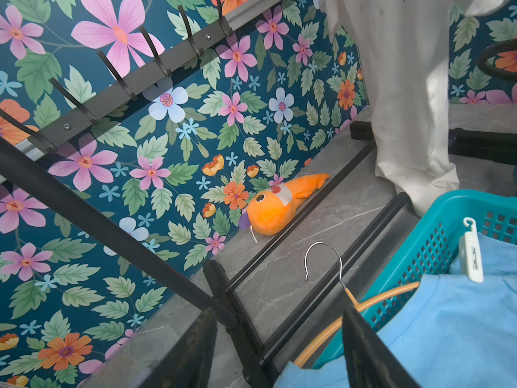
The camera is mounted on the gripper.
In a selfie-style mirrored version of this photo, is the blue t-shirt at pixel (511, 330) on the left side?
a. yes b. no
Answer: a. yes
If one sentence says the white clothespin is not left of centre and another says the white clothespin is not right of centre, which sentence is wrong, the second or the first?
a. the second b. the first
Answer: a. the second
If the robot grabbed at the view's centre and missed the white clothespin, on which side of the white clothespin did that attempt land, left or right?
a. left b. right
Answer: a. left
